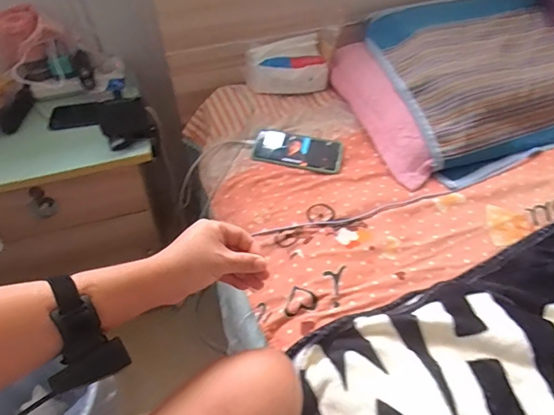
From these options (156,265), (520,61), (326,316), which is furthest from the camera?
(520,61)

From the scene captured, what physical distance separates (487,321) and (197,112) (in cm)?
68.9

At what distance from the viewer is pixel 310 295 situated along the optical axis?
0.613 metres

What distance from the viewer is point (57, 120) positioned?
853mm

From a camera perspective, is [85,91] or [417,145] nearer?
[417,145]

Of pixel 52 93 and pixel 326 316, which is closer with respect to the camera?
pixel 326 316

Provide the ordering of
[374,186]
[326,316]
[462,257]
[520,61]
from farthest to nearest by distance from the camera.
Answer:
[520,61] > [374,186] > [462,257] > [326,316]

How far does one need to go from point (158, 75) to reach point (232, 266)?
2.298 feet

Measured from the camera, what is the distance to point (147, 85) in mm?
1036

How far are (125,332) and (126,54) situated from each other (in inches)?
25.59

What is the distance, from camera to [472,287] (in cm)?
56.9

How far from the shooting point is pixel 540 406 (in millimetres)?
460

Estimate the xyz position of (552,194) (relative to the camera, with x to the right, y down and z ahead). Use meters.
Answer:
(0.457, -0.022, 0.727)

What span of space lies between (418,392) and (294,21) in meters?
0.798

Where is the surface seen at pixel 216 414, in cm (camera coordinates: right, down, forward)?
(-5.9, 19.9, 42.0)

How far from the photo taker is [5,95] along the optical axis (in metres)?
0.843

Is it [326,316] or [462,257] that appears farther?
[462,257]

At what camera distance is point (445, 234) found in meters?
0.688

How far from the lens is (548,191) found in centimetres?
73.0

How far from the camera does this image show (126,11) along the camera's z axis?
89.7 centimetres

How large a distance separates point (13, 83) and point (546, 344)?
3.205ft

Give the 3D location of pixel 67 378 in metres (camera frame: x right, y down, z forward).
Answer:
(-0.197, 0.161, 0.411)
